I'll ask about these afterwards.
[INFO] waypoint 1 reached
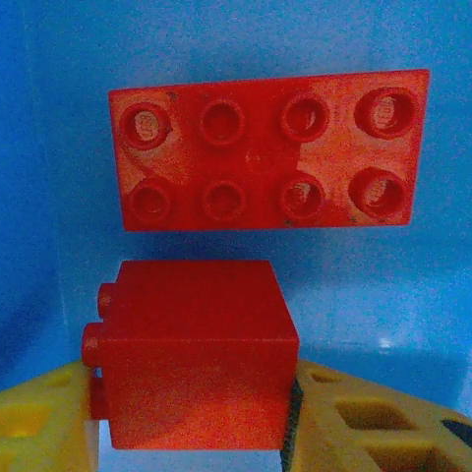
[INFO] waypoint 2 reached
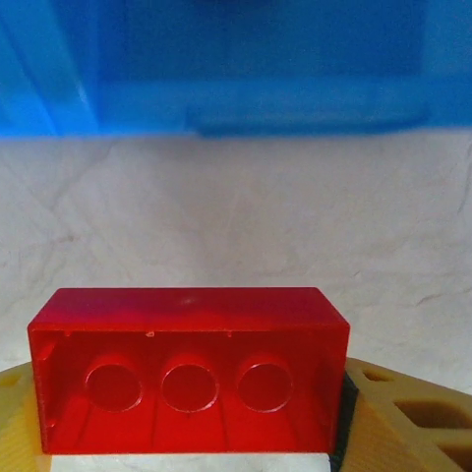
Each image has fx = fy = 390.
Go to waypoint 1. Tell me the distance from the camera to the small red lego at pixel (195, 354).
2.9 inches.
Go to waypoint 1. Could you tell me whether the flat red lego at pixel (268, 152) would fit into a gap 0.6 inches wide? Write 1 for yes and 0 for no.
0
